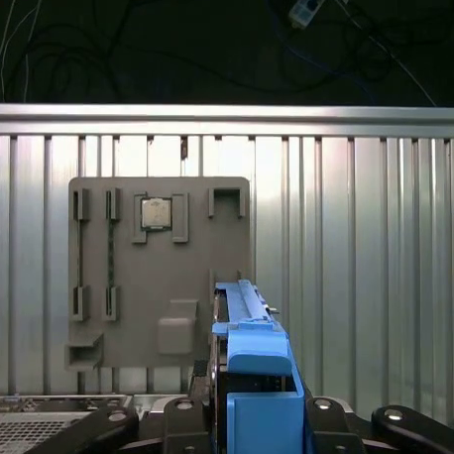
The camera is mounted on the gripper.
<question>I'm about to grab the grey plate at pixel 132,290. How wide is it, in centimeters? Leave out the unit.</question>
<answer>20.5</answer>
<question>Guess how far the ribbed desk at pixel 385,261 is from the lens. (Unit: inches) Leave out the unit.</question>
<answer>18.6</answer>
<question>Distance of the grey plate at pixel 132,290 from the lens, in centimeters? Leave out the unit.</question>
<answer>44.8</answer>
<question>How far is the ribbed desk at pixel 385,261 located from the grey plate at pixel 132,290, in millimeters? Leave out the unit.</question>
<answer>301</answer>
